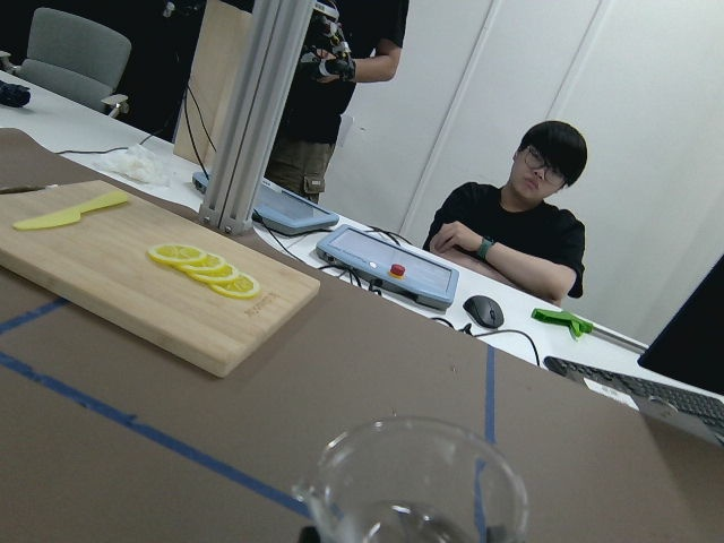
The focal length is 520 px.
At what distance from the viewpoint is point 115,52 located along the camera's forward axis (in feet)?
7.93

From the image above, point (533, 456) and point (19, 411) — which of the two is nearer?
point (19, 411)

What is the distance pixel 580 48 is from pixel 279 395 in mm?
2305

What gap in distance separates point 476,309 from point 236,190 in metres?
0.57

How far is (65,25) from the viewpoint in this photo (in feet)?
7.76

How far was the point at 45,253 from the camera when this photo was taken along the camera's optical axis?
480 mm

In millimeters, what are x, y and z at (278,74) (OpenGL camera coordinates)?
(-103, 239, -639)

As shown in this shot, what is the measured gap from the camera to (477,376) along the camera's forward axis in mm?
612

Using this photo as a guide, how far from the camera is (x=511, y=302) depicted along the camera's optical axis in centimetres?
124.6

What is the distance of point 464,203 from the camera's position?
5.288 ft

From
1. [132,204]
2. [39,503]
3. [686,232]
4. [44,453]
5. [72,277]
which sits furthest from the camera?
[686,232]

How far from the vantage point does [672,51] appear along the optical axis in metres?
2.17

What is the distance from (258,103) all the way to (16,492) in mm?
499

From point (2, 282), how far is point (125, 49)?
235.9 centimetres

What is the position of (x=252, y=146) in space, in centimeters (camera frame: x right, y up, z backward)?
(-14.2, 15.8, -67.2)

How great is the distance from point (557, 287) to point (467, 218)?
1.134 ft

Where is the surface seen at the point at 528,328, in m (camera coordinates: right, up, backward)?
(0.356, -0.127, -1.125)

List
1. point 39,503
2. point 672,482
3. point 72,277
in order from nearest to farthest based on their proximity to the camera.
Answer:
point 39,503, point 72,277, point 672,482

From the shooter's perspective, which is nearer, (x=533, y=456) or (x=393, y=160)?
(x=533, y=456)

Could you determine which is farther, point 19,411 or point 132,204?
point 132,204

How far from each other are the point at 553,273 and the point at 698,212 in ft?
4.45

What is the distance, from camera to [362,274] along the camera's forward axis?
1.04 metres

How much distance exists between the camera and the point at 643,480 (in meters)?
0.53
